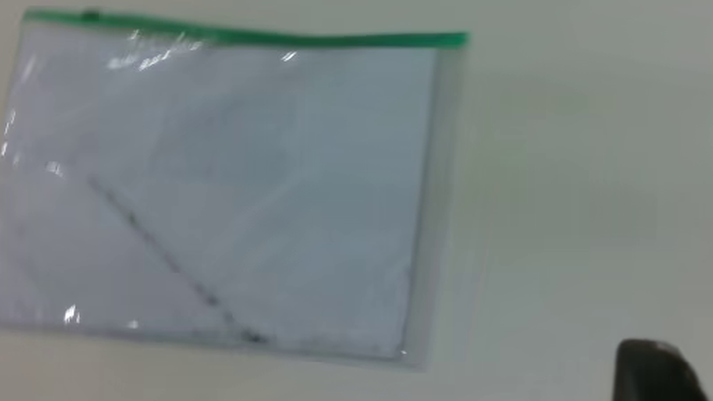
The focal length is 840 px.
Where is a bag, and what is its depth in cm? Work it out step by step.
Position in the image: (231, 190)
Edge pixels: (197, 343), (226, 29)
Size in pixels = √((226 - 197)² + (343 - 29)²) = 315 px
Real size ≈ 20.9 cm
Distance = focal length × real size / size in pixels = 840 × 20.9 / 315 = 55.7 cm
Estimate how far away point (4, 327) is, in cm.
52.1
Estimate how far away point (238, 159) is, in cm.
54.8
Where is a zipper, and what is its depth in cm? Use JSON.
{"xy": [273, 36], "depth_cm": 56.7}
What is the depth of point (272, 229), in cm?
52.4
